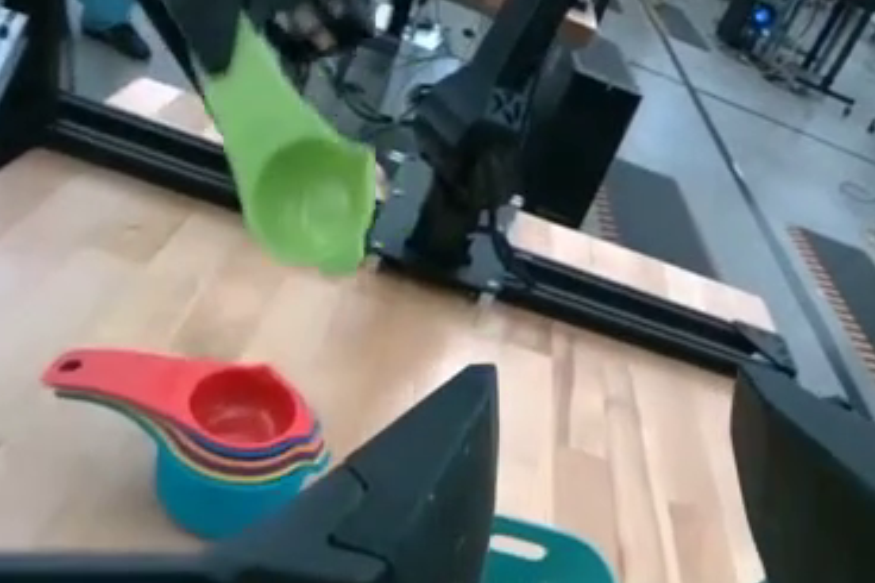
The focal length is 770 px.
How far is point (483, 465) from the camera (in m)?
0.090
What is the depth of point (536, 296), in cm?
69.5
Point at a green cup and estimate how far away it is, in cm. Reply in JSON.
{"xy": [305, 172], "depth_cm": 29.4}
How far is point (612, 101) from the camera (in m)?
2.334
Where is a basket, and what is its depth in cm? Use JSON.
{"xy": [538, 560], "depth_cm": 43.9}
